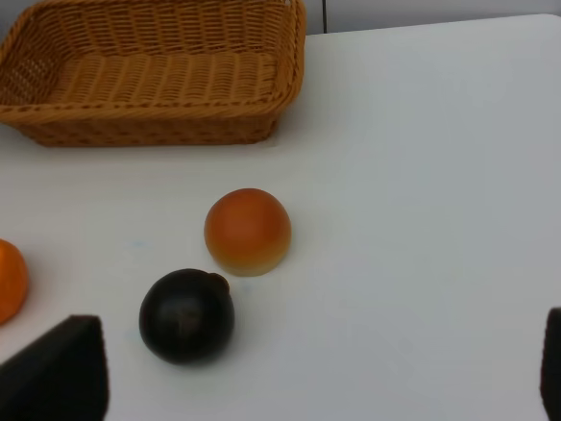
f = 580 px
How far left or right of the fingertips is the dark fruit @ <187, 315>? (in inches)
To be in line with the dark fruit @ <187, 315>, the fingertips should slide 2.9 inches to the left.
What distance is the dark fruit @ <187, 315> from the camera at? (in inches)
The distance between the lens and the dark fruit @ <187, 315> is 14.6 inches.
